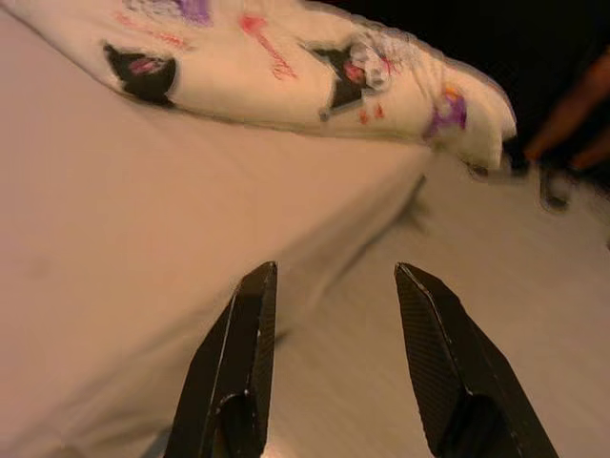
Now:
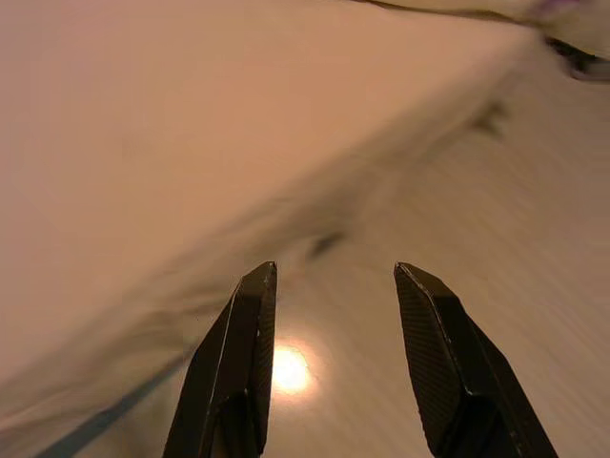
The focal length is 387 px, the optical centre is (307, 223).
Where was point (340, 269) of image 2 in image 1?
[282, 371]
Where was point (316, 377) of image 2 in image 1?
out of view
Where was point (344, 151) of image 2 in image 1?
[270, 255]
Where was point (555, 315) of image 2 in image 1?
hidden
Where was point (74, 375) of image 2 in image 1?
out of view
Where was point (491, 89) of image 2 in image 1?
[405, 192]
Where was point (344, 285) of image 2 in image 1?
[287, 388]
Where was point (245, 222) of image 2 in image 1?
[171, 331]
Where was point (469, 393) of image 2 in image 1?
on the gripper
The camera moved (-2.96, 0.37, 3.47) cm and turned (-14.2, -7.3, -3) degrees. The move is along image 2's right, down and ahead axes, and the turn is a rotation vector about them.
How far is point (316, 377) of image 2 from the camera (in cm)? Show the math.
In image 1: out of view, so can't triangulate
Depth by eye: about 79.6 cm
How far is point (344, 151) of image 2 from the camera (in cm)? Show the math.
In image 1: (270, 255)
Lens distortion: small
With the camera's turn undone = (270, 255) rotated by (14.2, 7.3, 3) degrees = (320, 158)
Parallax in x = 320 - 344 = -24 px
Pixels from centre = 320 - 307 = 13 px
Depth = (focal length * move right - pixels from centre * move ahead) / parallax = (387 * (-2.96) - 13 * 3.47) / (-24) = (-1145.52 - 45.11) / (-24) = -1190.63 / (-24) = 49.6 cm
